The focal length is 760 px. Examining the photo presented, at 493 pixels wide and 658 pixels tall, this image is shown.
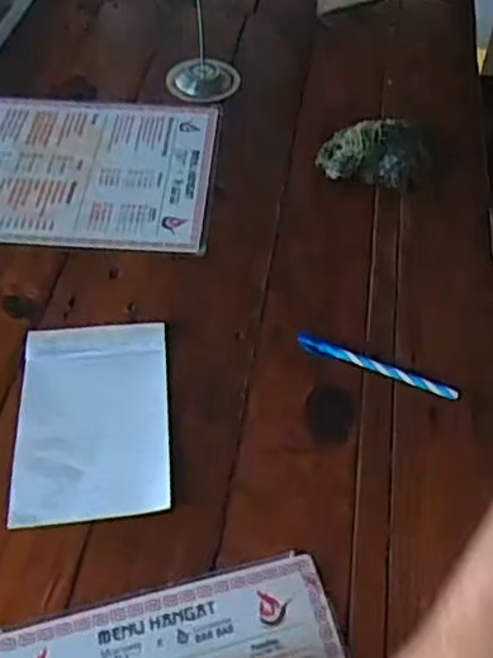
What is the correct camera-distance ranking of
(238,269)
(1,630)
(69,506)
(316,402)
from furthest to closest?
(238,269), (316,402), (69,506), (1,630)

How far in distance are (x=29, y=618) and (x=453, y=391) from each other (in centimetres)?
33.2

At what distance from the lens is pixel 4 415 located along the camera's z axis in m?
0.57

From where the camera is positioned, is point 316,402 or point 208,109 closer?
point 316,402

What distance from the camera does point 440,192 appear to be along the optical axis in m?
0.73

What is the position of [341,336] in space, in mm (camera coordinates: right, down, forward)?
(77, 6, 616)

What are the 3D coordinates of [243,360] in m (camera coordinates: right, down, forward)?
(-0.002, 0.025, 0.610)

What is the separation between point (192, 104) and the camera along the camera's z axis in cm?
81.2

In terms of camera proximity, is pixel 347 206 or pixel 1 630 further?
pixel 347 206

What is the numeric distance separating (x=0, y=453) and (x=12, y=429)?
0.065 ft

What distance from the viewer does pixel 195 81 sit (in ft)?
2.73

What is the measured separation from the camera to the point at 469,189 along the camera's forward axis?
0.74 metres

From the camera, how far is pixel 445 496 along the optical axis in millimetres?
531

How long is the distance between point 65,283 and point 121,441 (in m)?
0.17

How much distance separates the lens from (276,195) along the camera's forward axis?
0.73 metres

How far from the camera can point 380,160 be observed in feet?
2.37

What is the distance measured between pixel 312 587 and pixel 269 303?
237 mm

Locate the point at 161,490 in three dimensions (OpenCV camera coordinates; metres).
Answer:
(-0.057, 0.108, 0.527)

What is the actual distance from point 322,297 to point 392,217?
0.13 m

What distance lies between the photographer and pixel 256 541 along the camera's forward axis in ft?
1.68

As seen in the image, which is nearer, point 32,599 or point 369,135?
point 32,599

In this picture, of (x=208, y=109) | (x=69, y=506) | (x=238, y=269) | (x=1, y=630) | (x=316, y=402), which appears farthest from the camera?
(x=208, y=109)

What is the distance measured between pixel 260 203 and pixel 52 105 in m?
0.26
